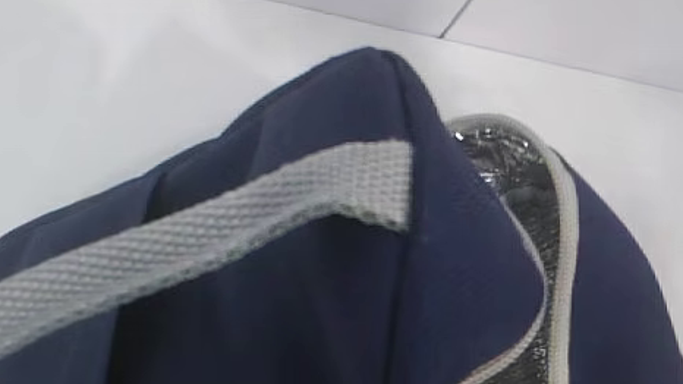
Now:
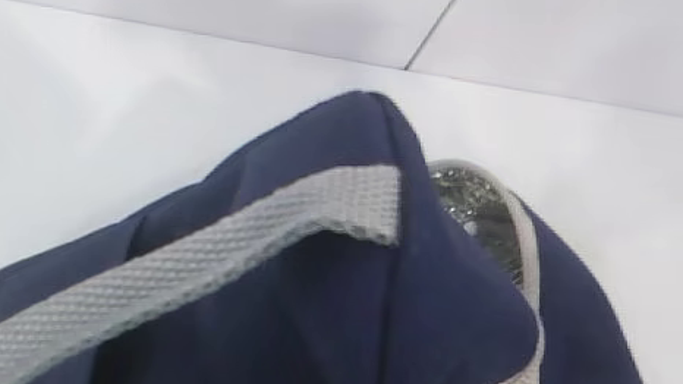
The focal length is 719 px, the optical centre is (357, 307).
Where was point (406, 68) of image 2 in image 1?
[441, 36]
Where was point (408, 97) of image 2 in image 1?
[440, 64]
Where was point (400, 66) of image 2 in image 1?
[435, 34]
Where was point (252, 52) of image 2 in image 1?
[286, 12]
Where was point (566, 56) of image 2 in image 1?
[603, 31]
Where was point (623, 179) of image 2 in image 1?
[652, 160]
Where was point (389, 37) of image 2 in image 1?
[425, 3]
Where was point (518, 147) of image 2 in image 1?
[548, 122]
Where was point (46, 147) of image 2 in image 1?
[78, 101]
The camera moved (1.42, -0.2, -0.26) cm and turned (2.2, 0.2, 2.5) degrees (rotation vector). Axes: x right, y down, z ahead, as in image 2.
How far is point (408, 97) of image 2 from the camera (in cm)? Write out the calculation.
Same point in image 1: (440, 64)
Lens distortion: small
Corrected for the turn = (440, 64) rotated by (-2.2, -0.2, -2.5) degrees = (427, 91)
Parallax in x = 427 - 408 = 19 px
Pixels from centre = 427 - 357 = 70 px
Depth = (focal length × move right - pixels from centre × move ahead) / parallax = (719 × 1.42 - 70 × (-0.26)) / 19 = (1020.98 - (-18.2)) / 19 = 1039.18 / 19 = 54.7 cm
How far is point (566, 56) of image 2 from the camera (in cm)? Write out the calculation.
Same point in image 1: (603, 31)
Lens distortion: small
Corrected for the turn = (603, 31) rotated by (-2.2, -0.2, -2.5) degrees = (585, 52)
Parallax in x = 585 - 566 = 19 px
Pixels from centre = 585 - 357 = 228 px
Depth = (focal length × move right - pixels from centre × move ahead) / parallax = (719 × 1.42 - 228 × (-0.26)) / 19 = (1020.98 - (-59.28)) / 19 = 1080.26 / 19 = 56.9 cm
